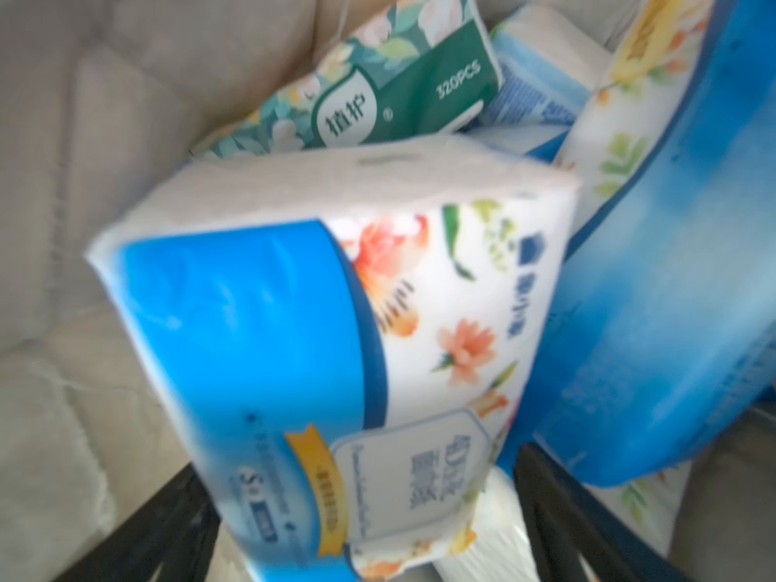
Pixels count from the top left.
Measure how far the green pack sits above or below the gripper's centerline in the wrist view. -> 0.096 m up
Determine the left-right offset of the green pack from the fingertips. -> 0.013 m right
Project the fingertip-to-green pack vector onto the approach axis: how long is it? -> around 0.079 m
